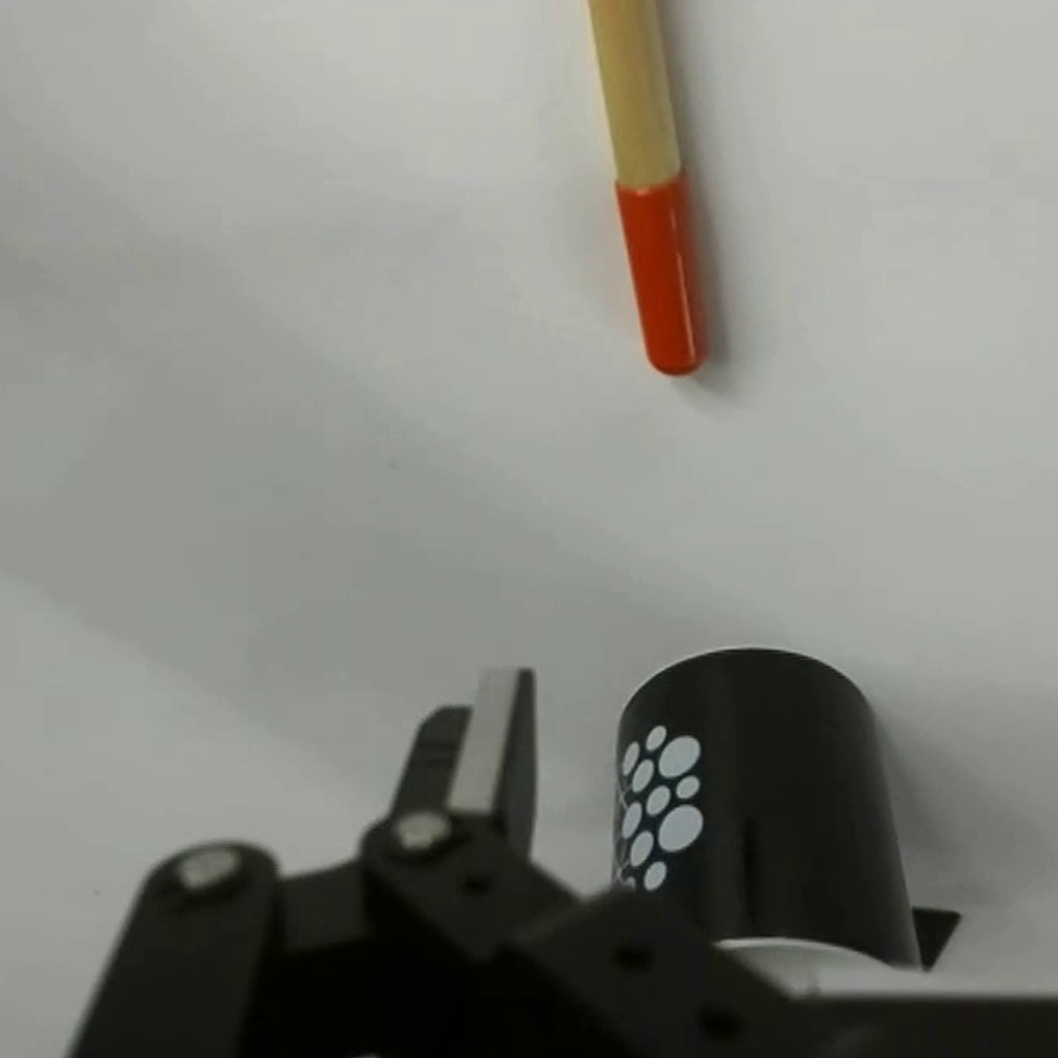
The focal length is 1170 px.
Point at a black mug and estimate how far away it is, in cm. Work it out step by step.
Location: (755, 820)
Edge pixels: (617, 807), (889, 807)
Span in the image = 889 - 617 = 272 px
True span ≈ 7.6 cm
Depth = focal length * true span / span in the image = 1170 * 7.6 / 272 = 32.7 cm
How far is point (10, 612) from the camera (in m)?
0.35
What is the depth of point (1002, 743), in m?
0.38
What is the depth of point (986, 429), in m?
0.30
